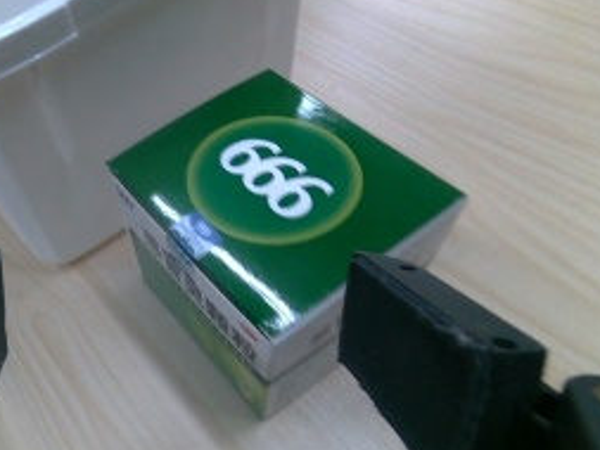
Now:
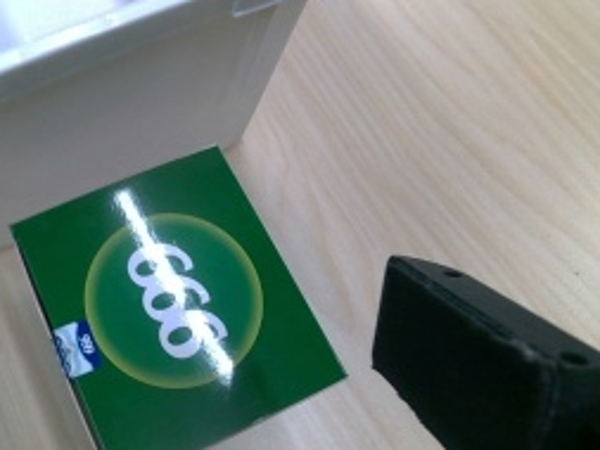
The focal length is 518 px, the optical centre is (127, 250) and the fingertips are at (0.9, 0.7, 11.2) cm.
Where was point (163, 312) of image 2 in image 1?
[266, 187]
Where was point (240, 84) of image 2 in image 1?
[273, 29]
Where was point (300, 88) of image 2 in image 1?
[323, 70]
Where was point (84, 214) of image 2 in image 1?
[168, 135]
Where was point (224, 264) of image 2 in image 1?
[312, 143]
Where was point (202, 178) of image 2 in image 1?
[270, 90]
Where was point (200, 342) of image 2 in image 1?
[310, 199]
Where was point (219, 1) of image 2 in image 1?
out of view
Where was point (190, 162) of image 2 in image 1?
[253, 82]
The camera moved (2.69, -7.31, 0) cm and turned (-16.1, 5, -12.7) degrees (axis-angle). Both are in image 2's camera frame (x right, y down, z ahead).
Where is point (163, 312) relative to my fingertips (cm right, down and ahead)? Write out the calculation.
Match in image 1: (266, 187)
Lens distortion: small
Corrected for the turn = (266, 187) rotated by (16.1, -5, 12.7) degrees = (254, 64)
Shift in y = 64 - 312 = -248 px
Pixels from centre = 64 - 250 = -186 px
Depth = (focal length * move down - pixels from centre * move ahead) / shift = (518 * (-7.31) - (-186) * 0) / (-248) = (-3786.58 - 0) / (-248) = -3786.58 / (-248) = 15.3 cm
Right of the camera = (x - centre x) * depth / focal length = (163 - 127) * 15.3 / 518 = 1.1 cm
Down from the camera = (y - centre y) * depth / focal length = (312 - 250) * 15.3 / 518 = 1.8 cm
Offset = (right, down, depth) - fingertips = (1.1, 1.8, 15.3) - (0.9, 0.7, 11.2) = (0.2, 1.1, 4.1) cm
Between the fingers? no
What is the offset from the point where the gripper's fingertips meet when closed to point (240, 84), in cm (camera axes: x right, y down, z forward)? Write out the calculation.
Match in image 1: (273, 29)
Lens distortion: small
Corrected for the turn = (273, 29) rotated by (16.1, -5, 12.7) degrees = (314, -120)
Shift in y = -120 - 84 = -204 px
Pixels from centre = -120 - 250 = -370 px
Depth = (focal length * move down - pixels from centre * move ahead) / shift = (518 * (-7.31) - (-370) * 0) / (-204) = (-3786.58 - 0) / (-204) = -3786.58 / (-204) = 18.6 cm
Right of the camera = (x - centre x) * depth / focal length = (240 - 127) * 18.6 / 518 = 4.1 cm
Down from the camera = (y - centre y) * depth / focal length = (84 - 250) * 18.6 / 518 = -6.0 cm
Offset = (right, down, depth) - fingertips = (4.1, -6.0, 18.6) - (0.9, 0.7, 11.2) = (3.2, -6.7, 7.4) cm
Between the fingers? no
